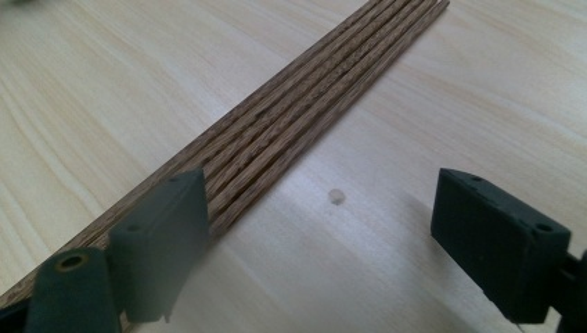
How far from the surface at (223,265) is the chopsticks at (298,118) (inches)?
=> 2.5 inches
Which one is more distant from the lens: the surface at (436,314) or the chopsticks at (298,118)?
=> The chopsticks at (298,118)
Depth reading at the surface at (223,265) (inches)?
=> 4.3 inches
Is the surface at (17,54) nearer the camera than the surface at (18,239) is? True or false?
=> False
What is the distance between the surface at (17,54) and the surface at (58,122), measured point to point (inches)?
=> 2.4 inches
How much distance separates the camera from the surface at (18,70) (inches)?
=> 6.3 inches
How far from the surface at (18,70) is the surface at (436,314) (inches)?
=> 8.9 inches
